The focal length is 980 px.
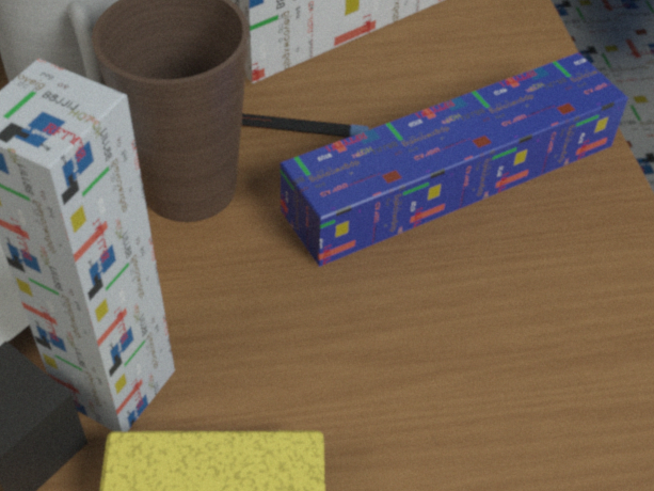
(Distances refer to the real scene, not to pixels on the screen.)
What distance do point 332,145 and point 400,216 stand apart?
0.171 ft

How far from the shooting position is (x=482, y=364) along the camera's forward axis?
48.0 centimetres

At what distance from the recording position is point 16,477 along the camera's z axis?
1.351ft

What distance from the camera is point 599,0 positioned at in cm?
206.7

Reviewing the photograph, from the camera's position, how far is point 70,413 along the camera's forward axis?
42.1 cm

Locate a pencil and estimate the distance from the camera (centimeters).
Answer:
[301, 125], 57.5 centimeters

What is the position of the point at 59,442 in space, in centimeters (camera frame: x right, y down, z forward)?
(-11.7, 8.6, 42.6)

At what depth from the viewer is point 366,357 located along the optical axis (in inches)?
18.93

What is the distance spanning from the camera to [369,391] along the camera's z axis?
0.469m

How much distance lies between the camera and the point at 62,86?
0.337 m

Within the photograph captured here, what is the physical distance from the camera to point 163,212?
1.742 ft

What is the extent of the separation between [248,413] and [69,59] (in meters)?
0.226

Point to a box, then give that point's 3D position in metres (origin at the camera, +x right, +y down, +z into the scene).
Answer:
(76, 236), at (-0.089, -0.003, 0.343)

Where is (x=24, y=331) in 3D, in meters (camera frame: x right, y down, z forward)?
(-0.151, 0.043, 0.485)

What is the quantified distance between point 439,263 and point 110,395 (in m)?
0.191

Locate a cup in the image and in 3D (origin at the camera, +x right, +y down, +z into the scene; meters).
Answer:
[182, 111], at (-0.068, -0.063, 0.460)
